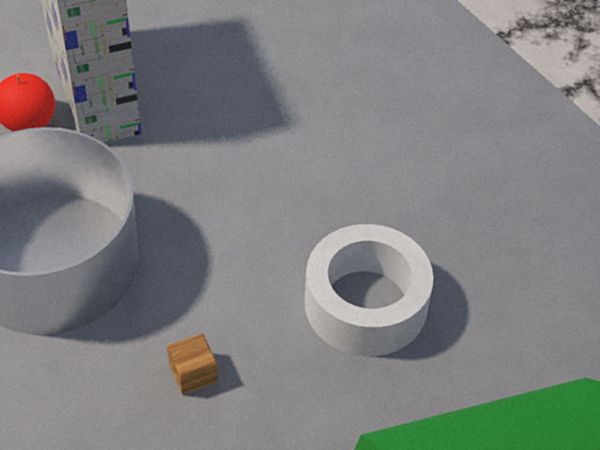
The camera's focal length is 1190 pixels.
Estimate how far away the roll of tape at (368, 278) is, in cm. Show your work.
Actual size ≈ 12.2 cm
Endpoints: (359, 354), (376, 225)
Size in pixels = √((376 - 359)² + (354 - 225)²) = 130 px
Distance = focal length · actual size / size in pixels = 1190 · 12.2 / 130 = 111.7 cm
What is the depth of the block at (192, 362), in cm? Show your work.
Actual size ≈ 4.5 cm
Endpoints: (184, 339), (201, 386)
Size in pixels = √((201 - 184)² + (386 - 339)²) = 50 px
Distance = focal length · actual size / size in pixels = 1190 · 4.5 / 50 = 107.1 cm
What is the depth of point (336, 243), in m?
1.096
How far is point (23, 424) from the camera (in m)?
1.026
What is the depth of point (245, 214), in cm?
117.6
